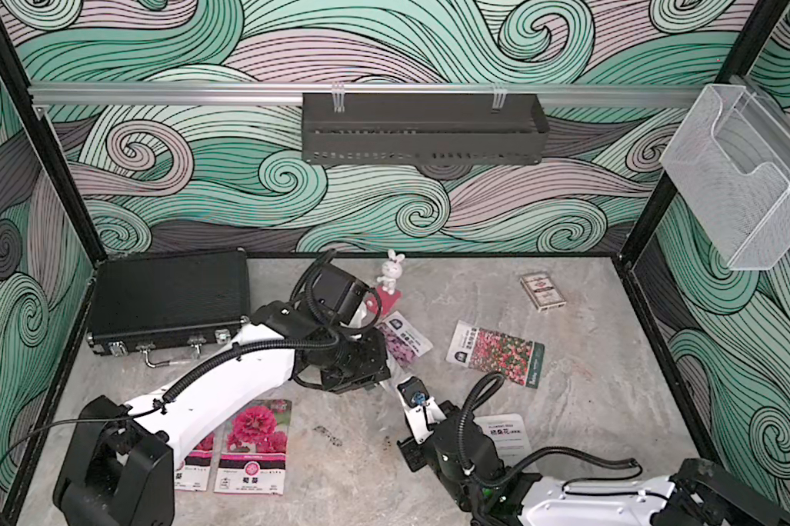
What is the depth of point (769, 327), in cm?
88.7
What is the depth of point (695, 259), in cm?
106.2
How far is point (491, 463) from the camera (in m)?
0.659
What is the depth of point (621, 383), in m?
1.031
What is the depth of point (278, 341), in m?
0.599
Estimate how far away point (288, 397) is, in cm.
100.6
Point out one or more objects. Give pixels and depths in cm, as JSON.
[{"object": "small seed packet", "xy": [544, 294], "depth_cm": 114.5}]
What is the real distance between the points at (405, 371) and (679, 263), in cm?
59.1
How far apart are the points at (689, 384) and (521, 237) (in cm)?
44.0
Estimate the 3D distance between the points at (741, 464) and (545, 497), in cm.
55.8
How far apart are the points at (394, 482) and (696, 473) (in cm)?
49.7
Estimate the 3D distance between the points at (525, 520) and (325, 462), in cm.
38.5
